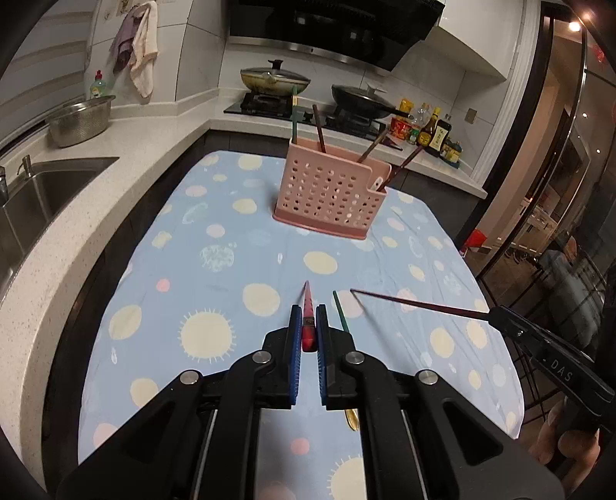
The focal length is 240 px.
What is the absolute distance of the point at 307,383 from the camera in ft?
0.755

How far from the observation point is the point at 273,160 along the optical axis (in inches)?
22.61

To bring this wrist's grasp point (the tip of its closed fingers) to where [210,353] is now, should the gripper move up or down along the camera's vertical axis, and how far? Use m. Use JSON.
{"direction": "down", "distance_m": 0.079}

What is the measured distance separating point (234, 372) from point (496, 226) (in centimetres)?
277.3

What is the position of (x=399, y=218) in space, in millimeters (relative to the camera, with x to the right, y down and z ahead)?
(229, -78, 562)

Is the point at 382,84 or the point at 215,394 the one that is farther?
the point at 382,84

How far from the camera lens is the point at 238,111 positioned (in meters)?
0.760

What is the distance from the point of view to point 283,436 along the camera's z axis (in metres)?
0.179

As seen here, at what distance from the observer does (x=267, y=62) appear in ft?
3.197

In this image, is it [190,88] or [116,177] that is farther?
[190,88]

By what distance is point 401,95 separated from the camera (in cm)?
114.0

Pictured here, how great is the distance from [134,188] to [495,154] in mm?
1449

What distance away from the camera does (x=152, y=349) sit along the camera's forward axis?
202 mm

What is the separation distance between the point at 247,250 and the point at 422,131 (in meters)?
1.281

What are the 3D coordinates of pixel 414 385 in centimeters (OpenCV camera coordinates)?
(3.6, 4.6, 6.4)

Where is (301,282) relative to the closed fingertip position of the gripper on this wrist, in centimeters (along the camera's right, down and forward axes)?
(-1.0, 1.2, 20.5)

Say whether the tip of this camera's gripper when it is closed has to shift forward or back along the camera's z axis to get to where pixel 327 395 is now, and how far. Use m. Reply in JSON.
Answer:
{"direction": "back", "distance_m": 0.065}

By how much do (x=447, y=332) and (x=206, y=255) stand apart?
399 millimetres

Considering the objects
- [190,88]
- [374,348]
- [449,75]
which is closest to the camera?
[374,348]

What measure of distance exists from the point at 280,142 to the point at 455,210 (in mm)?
918

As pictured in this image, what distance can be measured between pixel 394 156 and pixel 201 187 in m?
0.714

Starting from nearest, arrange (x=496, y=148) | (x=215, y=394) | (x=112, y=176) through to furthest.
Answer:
(x=215, y=394) < (x=112, y=176) < (x=496, y=148)

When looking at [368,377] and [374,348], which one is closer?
[368,377]

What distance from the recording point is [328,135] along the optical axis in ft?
2.532

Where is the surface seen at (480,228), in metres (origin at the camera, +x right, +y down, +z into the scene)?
(1.722, -0.209, 1.910)

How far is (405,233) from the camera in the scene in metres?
0.516

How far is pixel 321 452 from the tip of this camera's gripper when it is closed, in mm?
174
